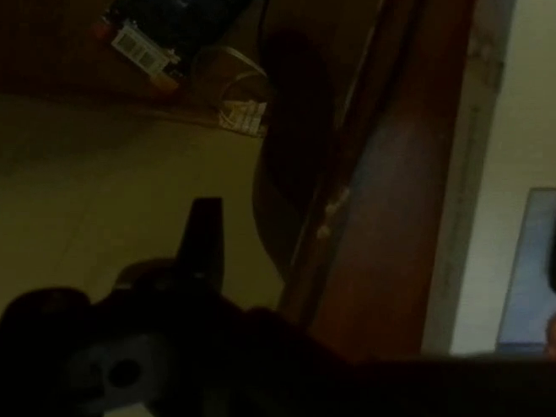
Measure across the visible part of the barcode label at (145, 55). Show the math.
Physical span ≈ 5.9 cm
Opposite edges: (119, 32), (161, 69)
Apparent span = sqrt((161 - 119)^2 + (69 - 32)^2) = 56 px
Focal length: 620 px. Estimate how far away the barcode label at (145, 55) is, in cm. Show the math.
Depth = focal length * physical span / apparent span = 620 * 5.9 / 56 = 65.3 cm
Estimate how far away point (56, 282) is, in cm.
40.4
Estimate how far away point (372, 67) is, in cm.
16.2
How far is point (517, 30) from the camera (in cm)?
13.1
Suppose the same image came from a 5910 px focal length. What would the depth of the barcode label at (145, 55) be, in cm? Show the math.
Depth = focal length * physical span / apparent span = 5910 * 5.9 / 56 = 622.7 cm
